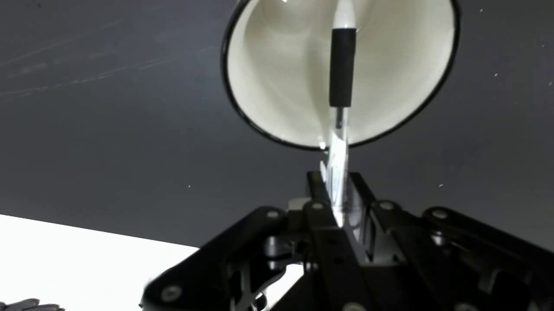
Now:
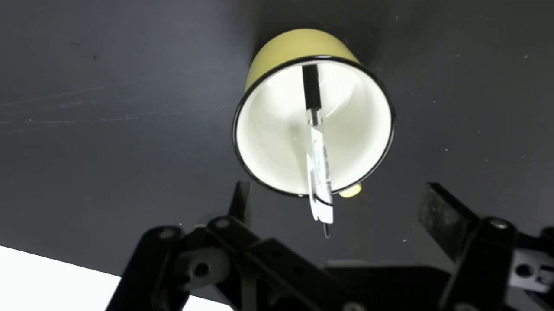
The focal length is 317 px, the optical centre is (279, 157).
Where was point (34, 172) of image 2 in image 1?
[26, 146]
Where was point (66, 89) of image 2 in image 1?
[22, 49]
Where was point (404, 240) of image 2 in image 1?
[446, 186]
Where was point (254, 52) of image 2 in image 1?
out of view
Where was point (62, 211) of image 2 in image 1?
[69, 183]
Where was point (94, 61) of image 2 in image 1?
[41, 9]
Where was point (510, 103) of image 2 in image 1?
out of view
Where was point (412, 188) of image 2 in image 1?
[457, 126]
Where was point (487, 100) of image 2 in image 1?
out of view
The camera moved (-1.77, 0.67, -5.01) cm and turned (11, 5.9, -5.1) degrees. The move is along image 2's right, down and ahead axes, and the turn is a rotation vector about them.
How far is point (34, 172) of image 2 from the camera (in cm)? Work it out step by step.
In image 1: (26, 146)
Lens distortion: small
With the camera's turn undone = (26, 146) rotated by (-11, -5.9, 5.1) degrees = (-35, 183)
Disparity in x = -35 - 34 = -69 px
Pixels from centre = -35 - 279 = -314 px
Depth = (focal length * move right - pixels from centre * move ahead) / disparity = (317 * (-1.77) - (-314) * (-5.01)) / (-69) = (-561.09 - 1573.14) / (-69) = -2134.23 / (-69) = 30.9 cm
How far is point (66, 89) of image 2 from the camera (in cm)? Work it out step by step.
In image 1: (22, 49)
Lens distortion: small
With the camera's turn undone = (22, 49) rotated by (-11, -5.9, 5.1) degrees = (-12, 83)
Disparity in x = -12 - 66 = -78 px
Pixels from centre = -12 - 279 = -291 px
Depth = (focal length * move right - pixels from centre * move ahead) / disparity = (317 * (-1.77) - (-291) * (-5.01)) / (-78) = (-561.09 - 1457.91) / (-78) = -2019 / (-78) = 25.9 cm
